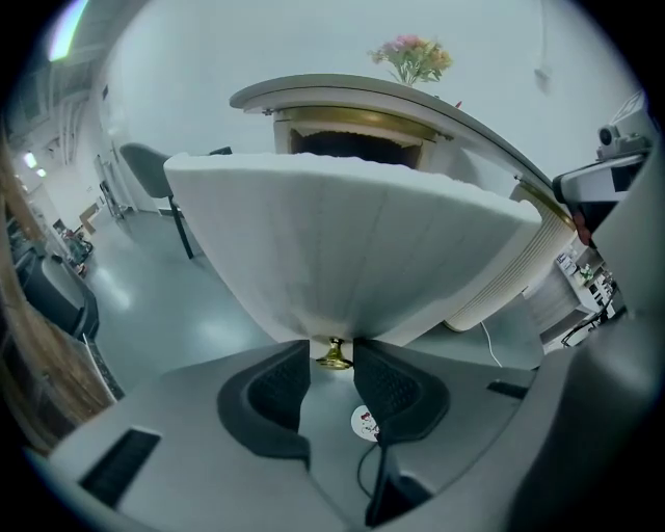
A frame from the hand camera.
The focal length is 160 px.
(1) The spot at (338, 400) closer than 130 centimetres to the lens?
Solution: yes
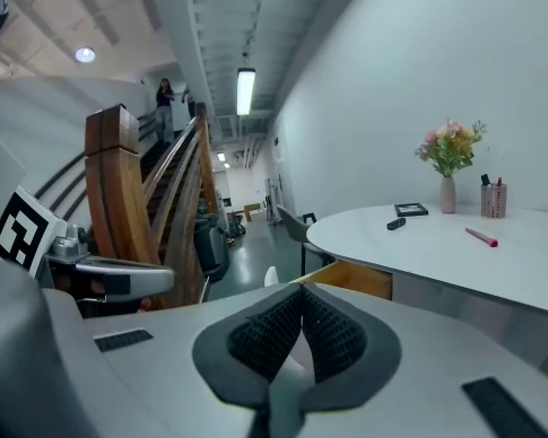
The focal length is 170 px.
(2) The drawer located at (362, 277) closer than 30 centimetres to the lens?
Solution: no
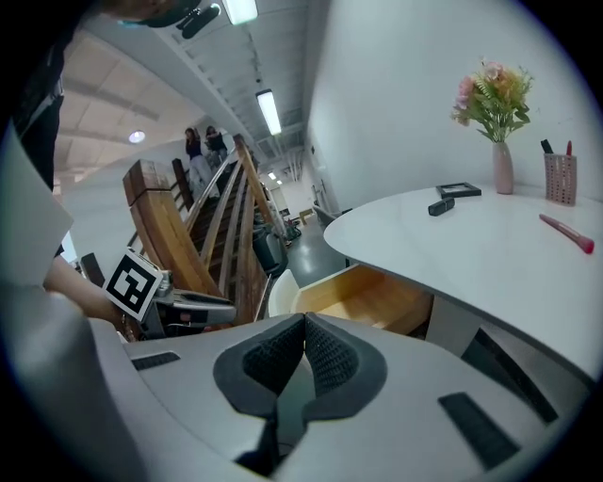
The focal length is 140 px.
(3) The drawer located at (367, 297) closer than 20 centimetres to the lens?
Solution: no
